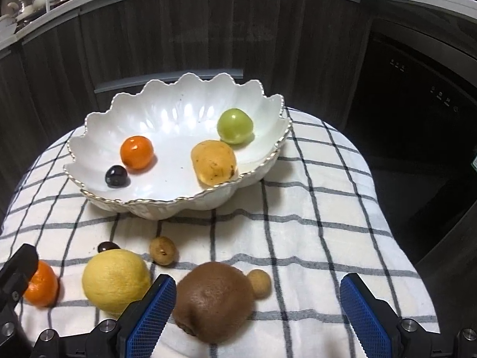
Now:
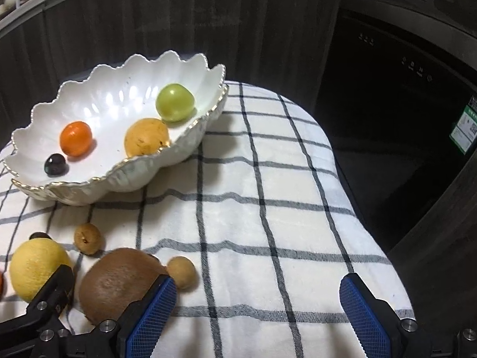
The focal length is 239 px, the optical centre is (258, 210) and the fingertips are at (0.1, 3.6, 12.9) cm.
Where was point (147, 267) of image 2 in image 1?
[238, 278]
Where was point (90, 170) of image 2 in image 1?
[154, 185]
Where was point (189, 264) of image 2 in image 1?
[266, 276]
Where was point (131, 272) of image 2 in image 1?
[227, 283]
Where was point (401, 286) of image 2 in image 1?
[428, 296]
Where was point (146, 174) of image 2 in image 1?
[225, 197]
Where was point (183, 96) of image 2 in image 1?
[245, 121]
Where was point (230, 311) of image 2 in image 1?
[299, 314]
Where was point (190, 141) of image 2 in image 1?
[265, 170]
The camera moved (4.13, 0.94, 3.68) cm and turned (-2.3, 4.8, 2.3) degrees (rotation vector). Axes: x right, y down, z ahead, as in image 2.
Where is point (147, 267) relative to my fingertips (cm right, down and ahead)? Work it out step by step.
In image 1: (238, 278)
Lens distortion: too large to triangulate
Depth by eye ≈ 12.9 cm
Right of the camera ≈ -6.6 cm
Down from the camera ≈ 3.4 cm
From the fingertips = (right, down, depth) - fingertips = (-6.6, 3.4, 12.9) - (0.1, 3.6, 12.9) = (-6.7, -0.2, 0.0) cm
Between the fingers? no
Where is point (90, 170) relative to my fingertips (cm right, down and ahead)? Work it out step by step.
In image 1: (154, 185)
Lens distortion: too large to triangulate
Depth by eye ≈ 21.5 cm
Right of the camera ≈ -18.7 cm
Down from the camera ≈ -4.4 cm
From the fingertips = (right, down, depth) - fingertips = (-18.7, -4.4, 21.5) - (0.1, 3.6, 12.9) = (-18.8, -8.0, 8.6) cm
Between the fingers? no
